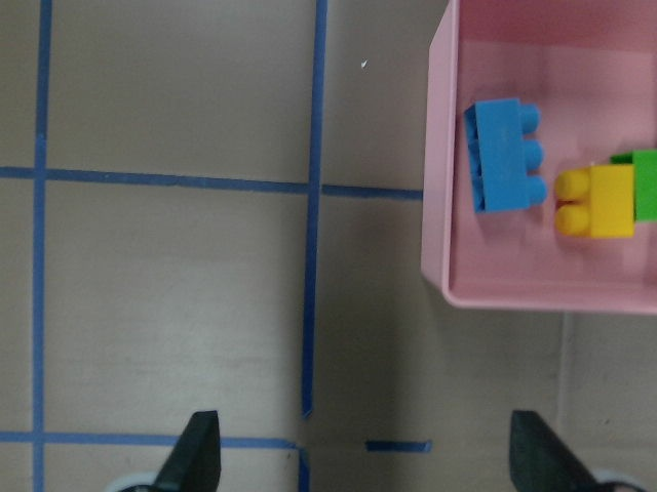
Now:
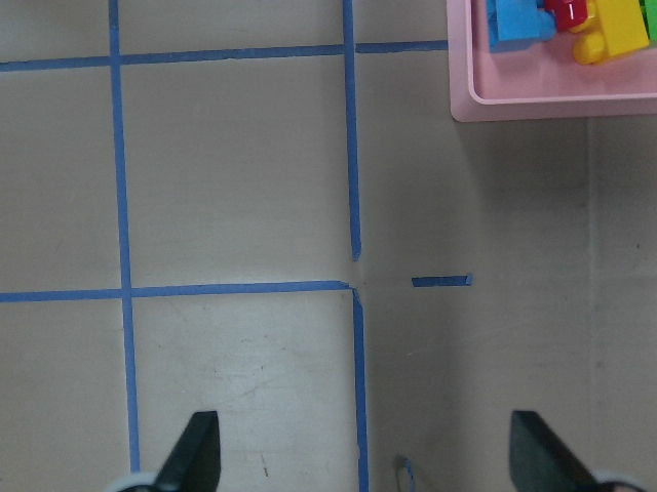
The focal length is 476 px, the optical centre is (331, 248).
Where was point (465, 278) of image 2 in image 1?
[424, 445]
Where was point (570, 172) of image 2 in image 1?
[543, 341]
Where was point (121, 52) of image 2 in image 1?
[48, 166]
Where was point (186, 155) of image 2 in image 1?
[118, 289]
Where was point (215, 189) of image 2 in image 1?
[149, 329]
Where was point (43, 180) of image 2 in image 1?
out of view
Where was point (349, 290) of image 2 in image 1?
[295, 451]
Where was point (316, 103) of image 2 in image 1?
[274, 243]
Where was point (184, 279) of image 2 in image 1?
[107, 427]
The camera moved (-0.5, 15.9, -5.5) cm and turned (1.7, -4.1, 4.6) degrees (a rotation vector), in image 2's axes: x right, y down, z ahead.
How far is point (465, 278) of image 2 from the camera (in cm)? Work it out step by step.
In image 1: (424, 445)
Lens distortion: small
Without the rotation = (424, 445) rotated by (-1.7, 4.1, -4.6) degrees = (478, 456)
Disparity in y = 456 - 278 = 178 px
Pixels from centre = 456 - 248 = 208 px
Depth = (focal length × move down - pixels from centre × move ahead) / disparity = (476 × 15.9 - 208 × (-5.5)) / 178 = (7568.4 - (-1144)) / 178 = 8712.4 / 178 = 48.9 cm
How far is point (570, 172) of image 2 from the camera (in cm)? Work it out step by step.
In image 1: (543, 341)
Lens distortion: small
Without the rotation = (543, 341) rotated by (-1.7, 4.1, -4.6) degrees = (594, 340)
Disparity in y = 340 - 172 = 168 px
Pixels from centre = 340 - 248 = 92 px
Depth = (focal length × move down - pixels from centre × move ahead) / disparity = (476 × 15.9 - 92 × (-5.5)) / 168 = (7568.4 - (-506)) / 168 = 8074.4 / 168 = 48.1 cm
